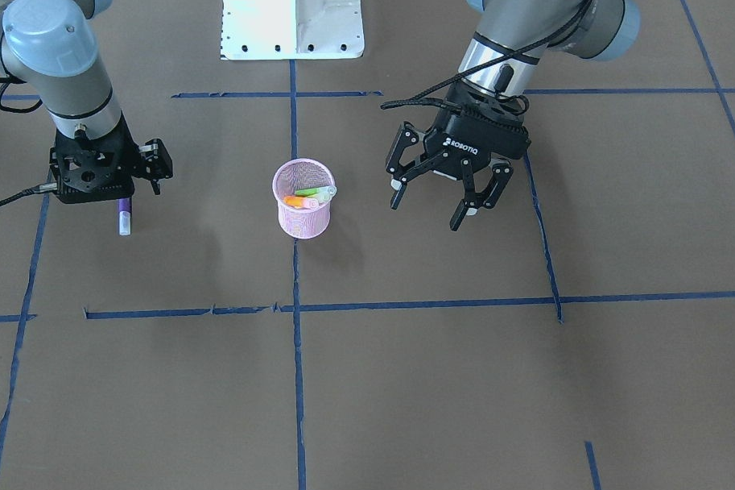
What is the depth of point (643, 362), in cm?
81.9
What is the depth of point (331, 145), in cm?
95.7
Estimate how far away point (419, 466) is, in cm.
75.1
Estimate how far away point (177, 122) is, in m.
0.963
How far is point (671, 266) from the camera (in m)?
0.886
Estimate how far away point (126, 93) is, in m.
0.978
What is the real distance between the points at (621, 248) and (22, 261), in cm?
94.0
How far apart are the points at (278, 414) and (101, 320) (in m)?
0.294
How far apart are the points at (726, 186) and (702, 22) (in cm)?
39.0
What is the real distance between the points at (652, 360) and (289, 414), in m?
0.538
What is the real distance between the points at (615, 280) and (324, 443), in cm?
51.9
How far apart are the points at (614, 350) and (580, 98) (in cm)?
46.7
